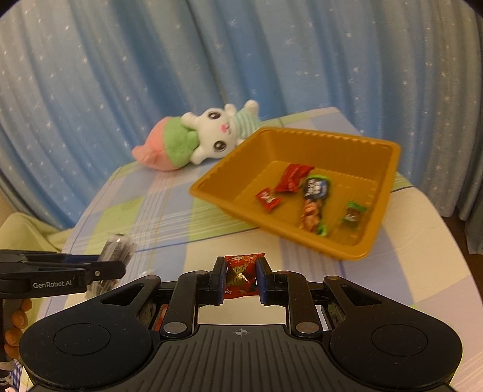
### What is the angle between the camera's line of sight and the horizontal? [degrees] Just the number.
38

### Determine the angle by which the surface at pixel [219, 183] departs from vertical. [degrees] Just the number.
15

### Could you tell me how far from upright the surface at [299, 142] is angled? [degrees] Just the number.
13

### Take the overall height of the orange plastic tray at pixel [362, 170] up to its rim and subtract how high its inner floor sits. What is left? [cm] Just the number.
6.5

